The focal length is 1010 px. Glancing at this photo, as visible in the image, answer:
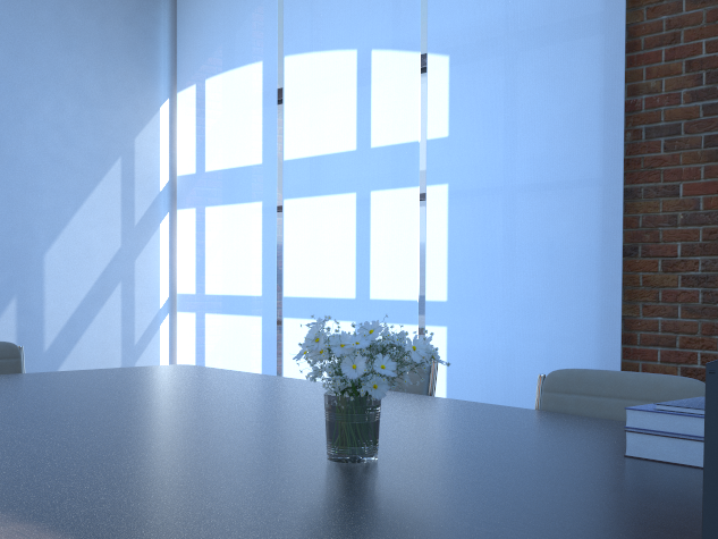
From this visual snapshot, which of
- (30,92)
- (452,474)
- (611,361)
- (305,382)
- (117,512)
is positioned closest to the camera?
(117,512)

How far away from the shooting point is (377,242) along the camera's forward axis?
5.79 meters

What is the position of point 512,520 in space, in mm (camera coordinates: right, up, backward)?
(241, -396, -1594)

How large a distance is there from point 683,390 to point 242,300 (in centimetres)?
430

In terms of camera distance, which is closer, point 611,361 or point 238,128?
point 611,361

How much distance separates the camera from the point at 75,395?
3156 millimetres

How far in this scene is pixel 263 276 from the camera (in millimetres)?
6587

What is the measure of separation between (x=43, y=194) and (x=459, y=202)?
10.1 ft

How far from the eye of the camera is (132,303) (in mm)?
7239

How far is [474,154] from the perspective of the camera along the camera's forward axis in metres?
5.25

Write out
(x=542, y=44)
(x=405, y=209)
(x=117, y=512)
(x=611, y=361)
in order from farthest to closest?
1. (x=405, y=209)
2. (x=542, y=44)
3. (x=611, y=361)
4. (x=117, y=512)

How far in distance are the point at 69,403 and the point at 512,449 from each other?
1.40 m

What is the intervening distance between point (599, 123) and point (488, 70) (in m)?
0.74

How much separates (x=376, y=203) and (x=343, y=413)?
3803 millimetres

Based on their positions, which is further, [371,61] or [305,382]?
[371,61]

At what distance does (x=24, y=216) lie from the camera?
669 centimetres

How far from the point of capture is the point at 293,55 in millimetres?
6372

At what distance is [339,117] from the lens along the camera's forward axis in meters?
6.04

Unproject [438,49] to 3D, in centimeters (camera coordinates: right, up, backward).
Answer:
(42, 117, -545)

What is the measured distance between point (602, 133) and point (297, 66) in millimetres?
2318

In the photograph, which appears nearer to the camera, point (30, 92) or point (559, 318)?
point (559, 318)

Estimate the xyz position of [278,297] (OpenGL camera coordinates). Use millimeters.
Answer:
(-594, -209, -7379)

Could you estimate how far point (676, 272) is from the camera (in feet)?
14.7
